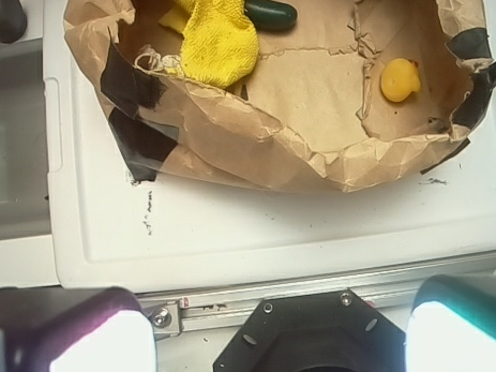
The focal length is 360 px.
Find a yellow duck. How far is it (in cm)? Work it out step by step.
Position in the image: (399, 80)
Opposite edges: (400, 58), (400, 102)
Span in pixels = 102 - 58 = 44 px
Real span: about 3.4 cm
Distance from the camera = focal length * real span / span in pixels = 360 * 3.4 / 44 = 27.8 cm
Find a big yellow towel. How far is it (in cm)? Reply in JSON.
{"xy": [221, 14], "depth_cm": 26.6}
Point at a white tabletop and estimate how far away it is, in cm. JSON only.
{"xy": [264, 222], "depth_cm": 28.8}
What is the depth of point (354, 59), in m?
0.301
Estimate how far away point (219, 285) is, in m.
0.285
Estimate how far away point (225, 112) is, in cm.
19.3
